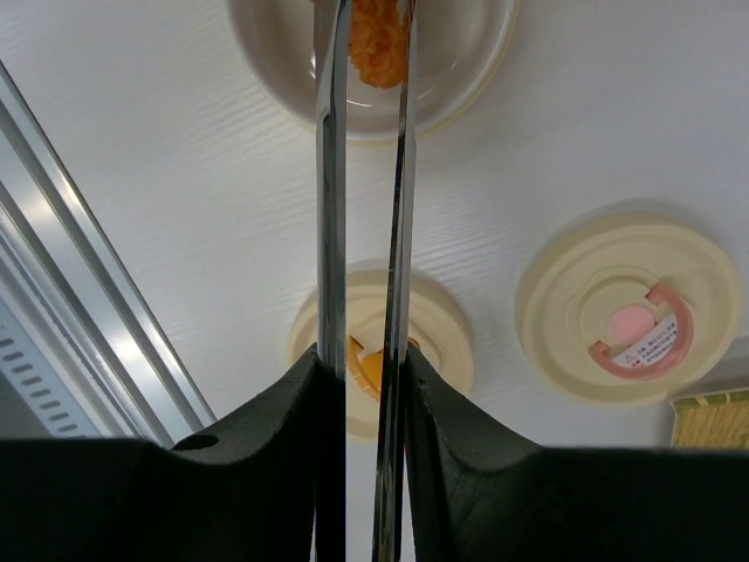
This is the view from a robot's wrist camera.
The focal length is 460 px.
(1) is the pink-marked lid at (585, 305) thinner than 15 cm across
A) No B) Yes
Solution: B
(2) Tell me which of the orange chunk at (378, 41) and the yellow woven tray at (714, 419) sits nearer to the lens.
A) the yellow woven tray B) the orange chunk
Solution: B
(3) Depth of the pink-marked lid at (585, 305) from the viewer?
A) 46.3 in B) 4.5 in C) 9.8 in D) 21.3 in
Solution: C
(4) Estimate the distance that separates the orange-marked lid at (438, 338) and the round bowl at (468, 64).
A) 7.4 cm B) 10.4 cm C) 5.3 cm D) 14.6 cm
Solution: D
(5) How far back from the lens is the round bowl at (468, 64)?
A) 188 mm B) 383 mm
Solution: A
